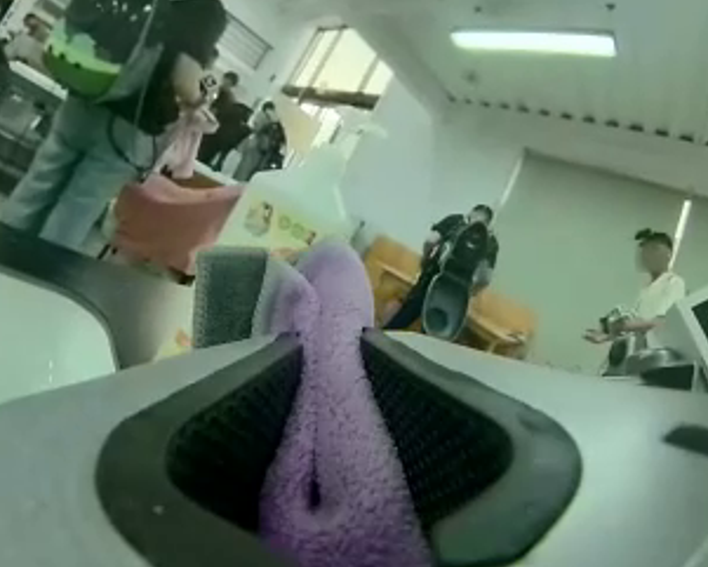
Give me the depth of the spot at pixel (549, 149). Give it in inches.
141.0 inches
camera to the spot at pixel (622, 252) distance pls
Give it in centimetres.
323.0 centimetres
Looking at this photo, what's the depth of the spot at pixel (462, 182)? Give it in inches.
168.7 inches
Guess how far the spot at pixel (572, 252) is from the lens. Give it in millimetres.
3544 millimetres
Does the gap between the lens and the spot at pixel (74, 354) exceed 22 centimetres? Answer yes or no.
yes
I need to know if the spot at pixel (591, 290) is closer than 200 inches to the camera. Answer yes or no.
yes
